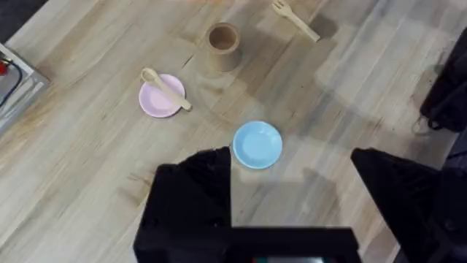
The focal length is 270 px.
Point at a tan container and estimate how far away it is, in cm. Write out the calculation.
Pixel: (222, 36)
Edges: (222, 22), (225, 70)
Apparent size = √((225 − 222)² + (70 − 22)²) = 48 px
True size ≈ 7.7 cm
Distance from the camera = focal length × true size ÷ apparent size = 270 × 7.7 ÷ 48 = 43.3 cm
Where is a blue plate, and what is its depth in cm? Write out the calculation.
Pixel: (257, 143)
Edges: (240, 127), (274, 162)
Apparent size = √((274 − 240)² + (162 − 127)²) = 49 px
True size ≈ 7.9 cm
Distance from the camera = focal length × true size ÷ apparent size = 270 × 7.9 ÷ 49 = 43.5 cm
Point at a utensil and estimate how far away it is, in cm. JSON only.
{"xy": [149, 76], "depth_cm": 46.2}
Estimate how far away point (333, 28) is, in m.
0.490
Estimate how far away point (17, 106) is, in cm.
46.0
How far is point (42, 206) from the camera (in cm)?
42.5
